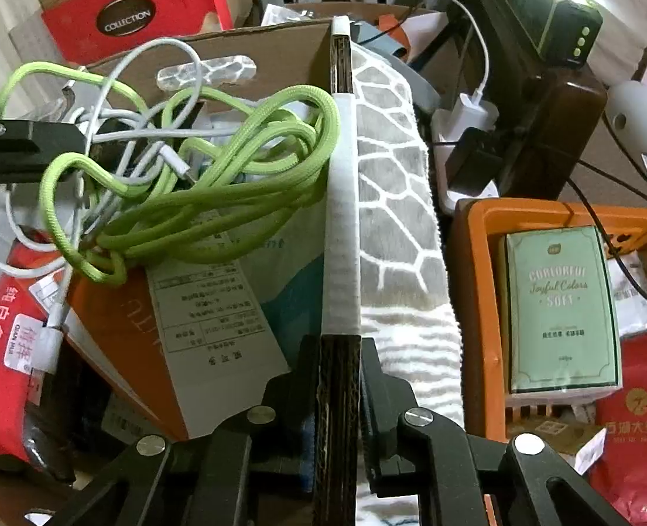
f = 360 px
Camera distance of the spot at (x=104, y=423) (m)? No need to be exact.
Somewhere near 0.12 meters.

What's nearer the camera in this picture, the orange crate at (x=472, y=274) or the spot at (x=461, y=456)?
It's the spot at (x=461, y=456).

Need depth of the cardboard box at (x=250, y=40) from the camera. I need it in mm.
About 180 millimeters from the camera.

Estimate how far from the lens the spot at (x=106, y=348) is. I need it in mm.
That's 111 millimeters.

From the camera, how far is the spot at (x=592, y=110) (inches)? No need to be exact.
Depth: 10 inches.

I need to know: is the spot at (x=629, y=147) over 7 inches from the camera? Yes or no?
Yes.

